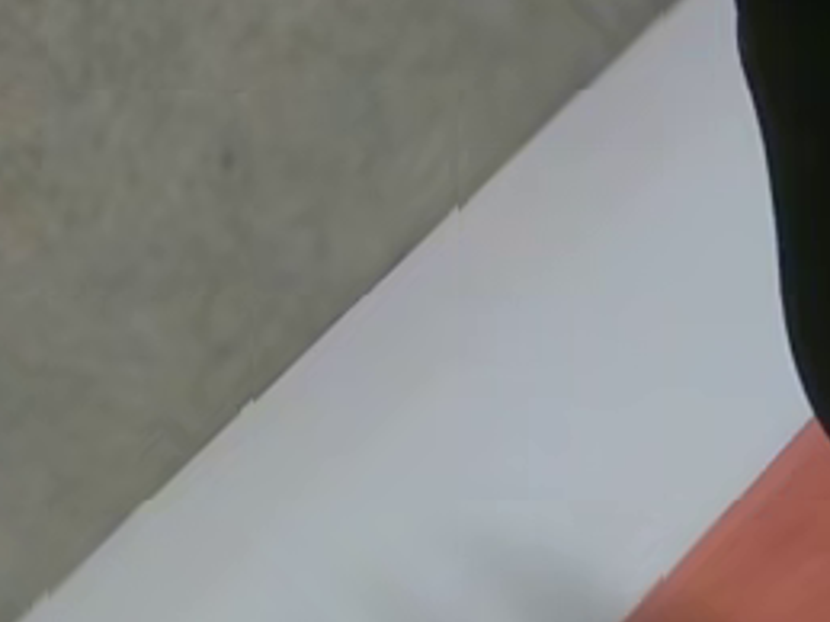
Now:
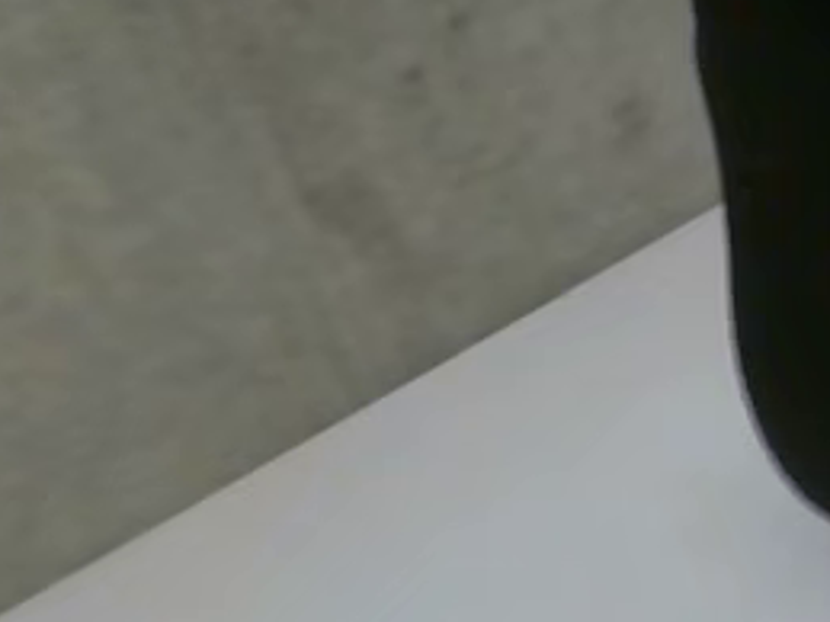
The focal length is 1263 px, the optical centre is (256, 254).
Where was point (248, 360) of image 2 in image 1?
[495, 32]
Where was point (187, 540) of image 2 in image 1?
[488, 210]
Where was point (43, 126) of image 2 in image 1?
out of view
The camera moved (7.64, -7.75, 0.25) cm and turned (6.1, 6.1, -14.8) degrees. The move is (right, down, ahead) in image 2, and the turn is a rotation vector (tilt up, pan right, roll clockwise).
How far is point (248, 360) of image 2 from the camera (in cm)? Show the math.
Match in image 1: (495, 32)
Lens distortion: small
Without the rotation = (495, 32) rotated by (-6.1, -6.1, 14.8) degrees = (388, 219)
Parallax in y = 219 − 360 = -141 px
Pixels from centre = 219 − 254 = -35 px
Depth = (focal length × move down − pixels from centre × move ahead) ÷ parallax = (1263 × (-7.75) − (-35) × 0.25) ÷ (-141) = (-9788.25 − (-8.75)) ÷ (-141) = -9779.5 ÷ (-141) = 69.4 cm
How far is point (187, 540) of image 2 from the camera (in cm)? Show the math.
Match in image 1: (488, 210)
Lens distortion: small
Without the rotation = (488, 210) rotated by (-6.1, -6.1, 14.8) degrees = (339, 386)
Parallax in y = 386 − 540 = -154 px
Pixels from centre = 386 − 254 = 132 px
Depth = (focal length × move down − pixels from centre × move ahead) ÷ parallax = (1263 × (-7.75) − 132 × 0.25) ÷ (-154) = (-9788.25 − 33) ÷ (-154) = -9821.25 ÷ (-154) = 63.8 cm
